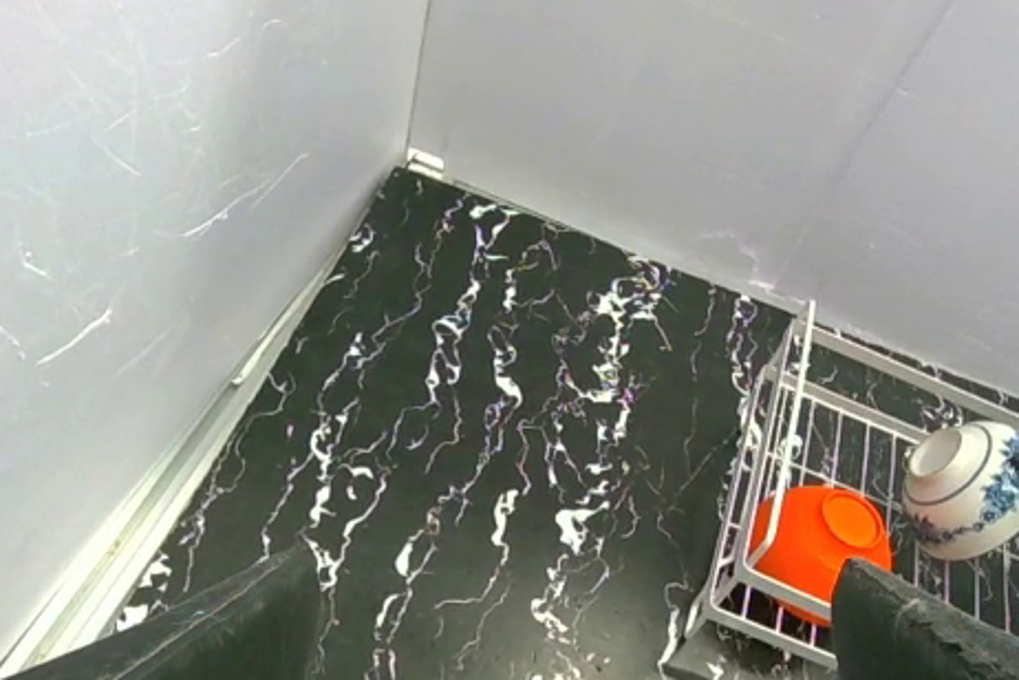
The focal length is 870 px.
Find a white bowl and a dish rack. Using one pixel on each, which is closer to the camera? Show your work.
White bowl: pixel (969, 497), depth ≈ 60.7 cm
Dish rack: pixel (1000, 590), depth ≈ 74.6 cm
Depths: 60.7 < 74.6
Answer: white bowl
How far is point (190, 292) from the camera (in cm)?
56.8
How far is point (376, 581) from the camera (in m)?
0.58
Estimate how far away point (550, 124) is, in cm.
82.5
